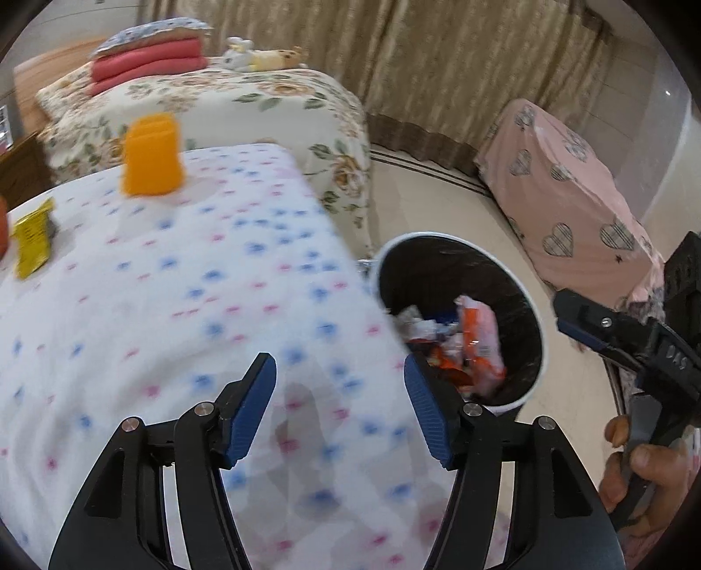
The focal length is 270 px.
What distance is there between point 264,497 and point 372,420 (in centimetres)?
6.9

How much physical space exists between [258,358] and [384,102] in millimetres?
1925

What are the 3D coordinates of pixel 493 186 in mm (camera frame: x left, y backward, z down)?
(-1079, -1548, -701)

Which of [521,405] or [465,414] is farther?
[521,405]

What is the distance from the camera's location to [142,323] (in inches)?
5.23

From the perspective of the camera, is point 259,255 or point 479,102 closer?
point 259,255

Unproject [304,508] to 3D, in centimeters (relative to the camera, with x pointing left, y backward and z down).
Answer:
(1.5, -9.3, 10.1)

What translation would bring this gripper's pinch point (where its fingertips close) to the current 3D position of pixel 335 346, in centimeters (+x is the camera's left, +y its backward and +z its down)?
(0.1, -2.3, -0.1)

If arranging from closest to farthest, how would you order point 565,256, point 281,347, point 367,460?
1. point 367,460
2. point 281,347
3. point 565,256

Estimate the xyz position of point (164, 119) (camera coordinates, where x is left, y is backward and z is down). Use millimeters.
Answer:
(161, -177, -157)

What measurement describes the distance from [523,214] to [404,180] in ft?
2.478

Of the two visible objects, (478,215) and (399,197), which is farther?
(478,215)

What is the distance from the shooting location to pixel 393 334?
6.74 inches

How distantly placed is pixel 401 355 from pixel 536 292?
4.412 ft

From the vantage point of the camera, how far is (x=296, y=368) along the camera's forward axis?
141 millimetres

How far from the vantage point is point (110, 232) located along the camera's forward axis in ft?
0.563

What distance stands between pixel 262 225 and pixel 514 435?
0.208m

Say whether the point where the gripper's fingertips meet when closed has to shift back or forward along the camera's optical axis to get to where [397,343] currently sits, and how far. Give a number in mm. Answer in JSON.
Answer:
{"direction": "forward", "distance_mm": 36}

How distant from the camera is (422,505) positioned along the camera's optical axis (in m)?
0.101

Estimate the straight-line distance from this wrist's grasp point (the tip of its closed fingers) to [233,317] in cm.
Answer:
6.6

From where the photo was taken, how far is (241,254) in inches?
7.21

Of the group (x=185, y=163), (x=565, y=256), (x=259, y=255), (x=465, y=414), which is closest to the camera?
(x=465, y=414)

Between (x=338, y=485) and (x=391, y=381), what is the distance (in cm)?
6.6

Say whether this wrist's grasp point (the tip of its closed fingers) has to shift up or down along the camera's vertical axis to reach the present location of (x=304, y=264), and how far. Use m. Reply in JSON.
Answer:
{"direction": "up", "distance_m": 0.052}

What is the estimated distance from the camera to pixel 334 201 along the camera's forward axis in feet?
2.561

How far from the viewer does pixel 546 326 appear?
0.958m

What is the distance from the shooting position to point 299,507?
93 millimetres
